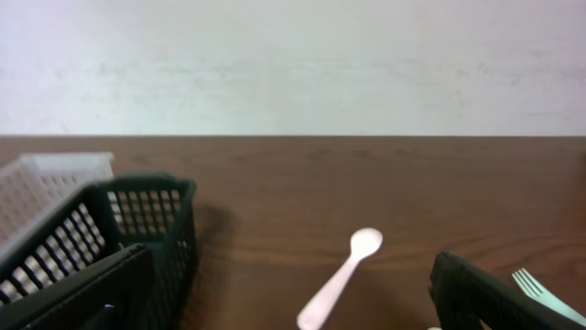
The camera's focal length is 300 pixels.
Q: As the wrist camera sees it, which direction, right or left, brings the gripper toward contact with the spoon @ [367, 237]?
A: right
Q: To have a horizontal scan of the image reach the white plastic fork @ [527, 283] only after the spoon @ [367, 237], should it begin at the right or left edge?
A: left
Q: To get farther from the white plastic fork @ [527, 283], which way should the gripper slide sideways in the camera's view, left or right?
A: left
